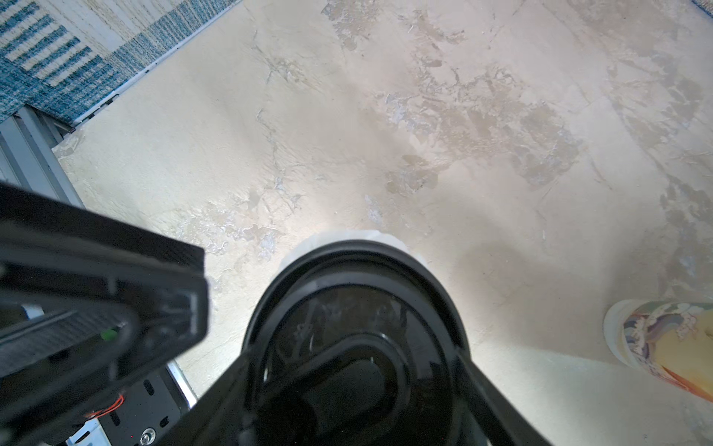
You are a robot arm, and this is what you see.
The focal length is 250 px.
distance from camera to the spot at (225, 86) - 324 millimeters.
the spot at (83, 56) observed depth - 336 millimeters.
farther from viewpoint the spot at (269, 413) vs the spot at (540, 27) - The spot at (540, 27).
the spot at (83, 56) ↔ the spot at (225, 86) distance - 203 millimeters.
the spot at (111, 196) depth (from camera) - 305 millimeters.
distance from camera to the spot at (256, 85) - 322 millimeters.
